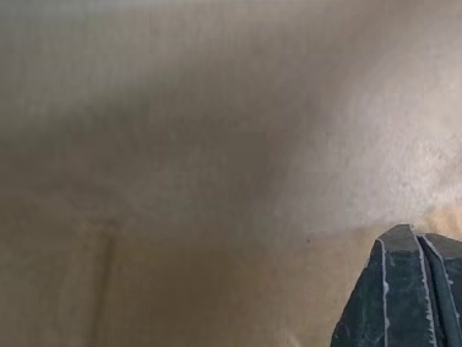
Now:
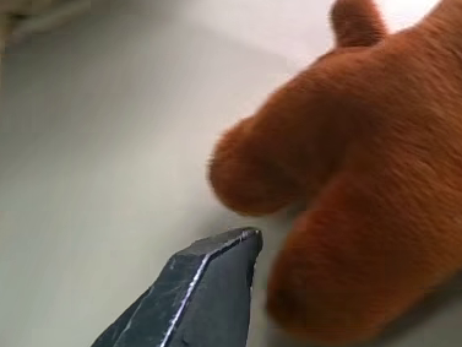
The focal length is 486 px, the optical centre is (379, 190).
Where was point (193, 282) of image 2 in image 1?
on the gripper
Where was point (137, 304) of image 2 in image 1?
on the gripper
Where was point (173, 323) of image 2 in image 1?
on the gripper
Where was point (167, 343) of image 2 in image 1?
on the gripper
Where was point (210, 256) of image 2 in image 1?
on the gripper
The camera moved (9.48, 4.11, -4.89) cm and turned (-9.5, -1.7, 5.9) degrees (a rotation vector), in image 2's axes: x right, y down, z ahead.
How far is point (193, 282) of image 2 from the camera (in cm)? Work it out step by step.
Same point in image 1: it moves with the camera, so can't triangulate
Depth ≈ 7.1 cm
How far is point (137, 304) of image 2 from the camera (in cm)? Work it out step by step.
Same point in image 1: it moves with the camera, so can't triangulate
Depth ≈ 6.8 cm
